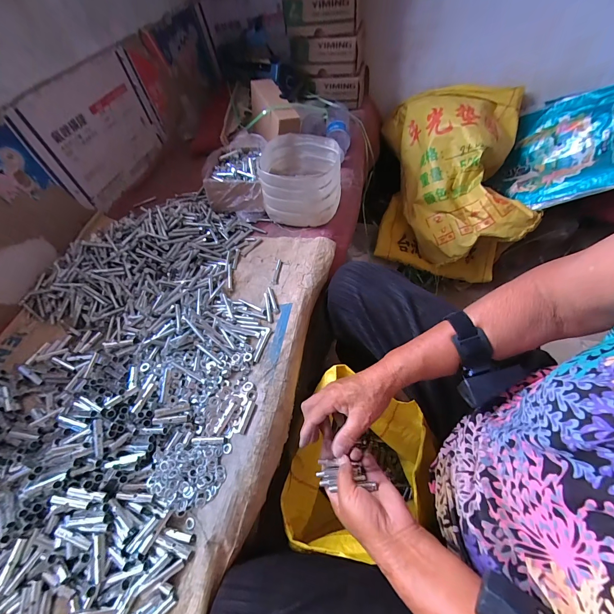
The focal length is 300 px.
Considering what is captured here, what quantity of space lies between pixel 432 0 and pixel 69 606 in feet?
3.72

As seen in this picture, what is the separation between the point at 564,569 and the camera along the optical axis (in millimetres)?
231

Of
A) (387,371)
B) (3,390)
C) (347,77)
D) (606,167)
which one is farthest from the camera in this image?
(347,77)

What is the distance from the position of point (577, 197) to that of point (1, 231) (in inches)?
47.90

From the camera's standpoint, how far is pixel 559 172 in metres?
0.77

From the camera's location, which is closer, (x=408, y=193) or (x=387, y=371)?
(x=387, y=371)

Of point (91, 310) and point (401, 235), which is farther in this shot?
point (401, 235)

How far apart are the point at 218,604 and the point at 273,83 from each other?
91.1 centimetres

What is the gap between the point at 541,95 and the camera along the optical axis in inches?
32.62

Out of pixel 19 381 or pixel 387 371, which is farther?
pixel 19 381

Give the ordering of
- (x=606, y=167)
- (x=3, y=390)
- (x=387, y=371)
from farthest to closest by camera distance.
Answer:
1. (x=606, y=167)
2. (x=3, y=390)
3. (x=387, y=371)

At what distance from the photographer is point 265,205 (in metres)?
0.61

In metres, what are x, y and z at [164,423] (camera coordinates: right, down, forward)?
(-0.188, 0.153, 0.395)

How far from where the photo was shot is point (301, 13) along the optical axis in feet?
2.46

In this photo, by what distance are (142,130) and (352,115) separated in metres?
0.56

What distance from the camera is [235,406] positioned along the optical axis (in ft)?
1.37

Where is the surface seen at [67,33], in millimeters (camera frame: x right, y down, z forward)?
(-461, -526, 576)

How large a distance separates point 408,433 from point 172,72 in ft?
3.49

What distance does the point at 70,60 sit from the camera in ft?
1.94

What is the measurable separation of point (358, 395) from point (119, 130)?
31.32 inches

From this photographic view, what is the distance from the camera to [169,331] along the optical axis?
1.526 feet

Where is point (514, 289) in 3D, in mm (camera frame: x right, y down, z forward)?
(238, -20, 344)

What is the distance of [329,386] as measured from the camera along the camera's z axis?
1.299ft
